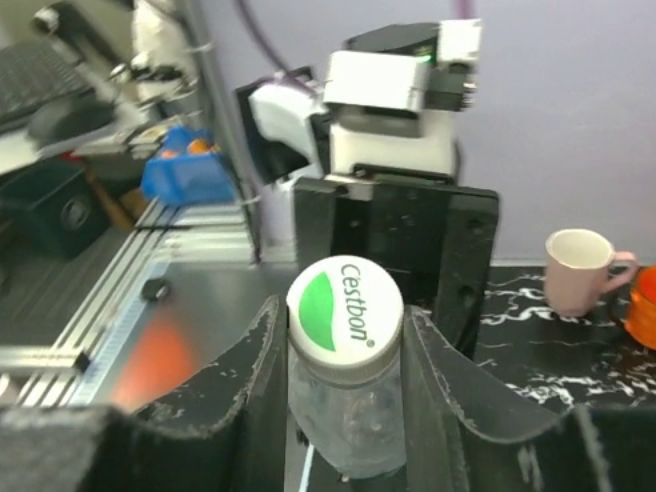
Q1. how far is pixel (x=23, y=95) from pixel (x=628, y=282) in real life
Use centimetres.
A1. 86.7 cm

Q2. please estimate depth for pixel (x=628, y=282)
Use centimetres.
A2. 70.7 cm

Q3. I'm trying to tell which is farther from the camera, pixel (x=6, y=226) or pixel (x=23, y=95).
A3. pixel (x=6, y=226)

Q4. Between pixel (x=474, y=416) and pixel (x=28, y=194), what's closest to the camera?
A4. pixel (x=474, y=416)

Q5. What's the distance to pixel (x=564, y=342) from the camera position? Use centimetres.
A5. 71.0 cm

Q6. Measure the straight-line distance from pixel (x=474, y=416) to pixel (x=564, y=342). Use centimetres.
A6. 72.1 cm

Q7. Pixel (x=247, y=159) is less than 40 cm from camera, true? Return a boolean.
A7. false

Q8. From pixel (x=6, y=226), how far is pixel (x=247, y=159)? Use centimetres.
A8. 235.2 cm

